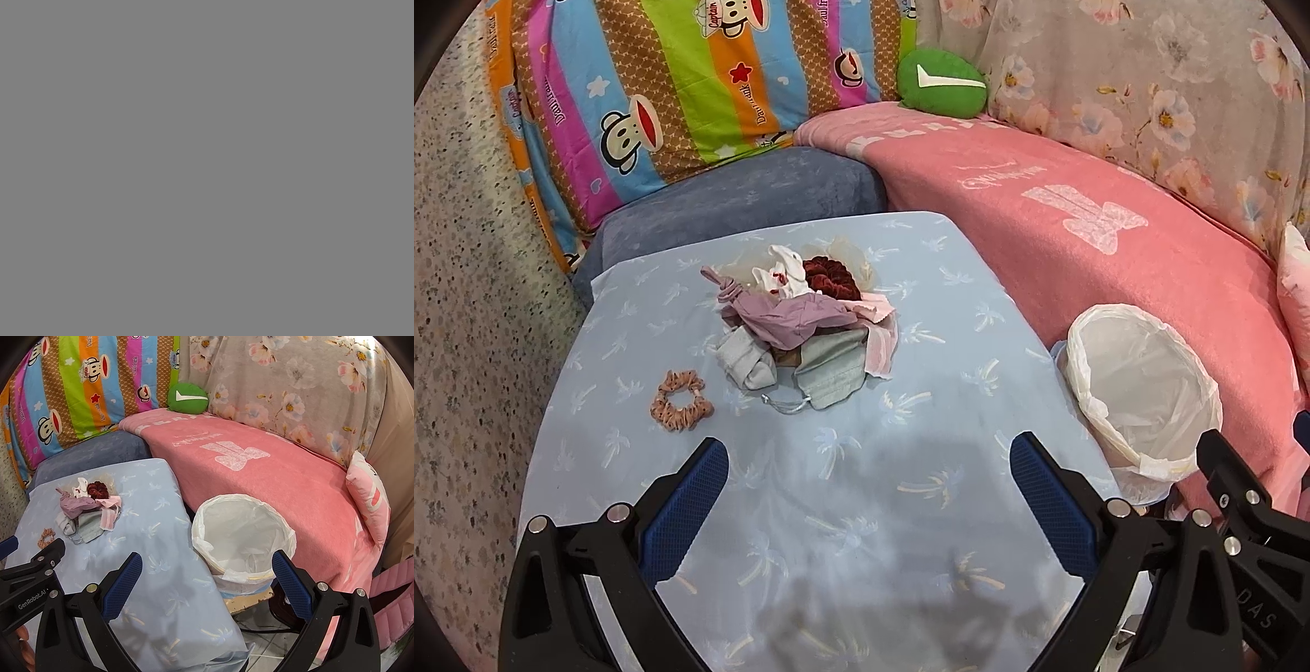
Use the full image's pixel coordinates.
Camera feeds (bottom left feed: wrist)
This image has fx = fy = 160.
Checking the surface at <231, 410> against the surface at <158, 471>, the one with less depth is the surface at <158, 471>.
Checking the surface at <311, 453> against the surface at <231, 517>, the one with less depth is the surface at <231, 517>.
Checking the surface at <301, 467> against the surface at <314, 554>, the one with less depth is the surface at <314, 554>.
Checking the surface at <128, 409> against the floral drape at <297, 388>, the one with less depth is the floral drape at <297, 388>.
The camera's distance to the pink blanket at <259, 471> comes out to 53.1 cm.
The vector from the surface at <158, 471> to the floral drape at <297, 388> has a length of 89.7 cm.
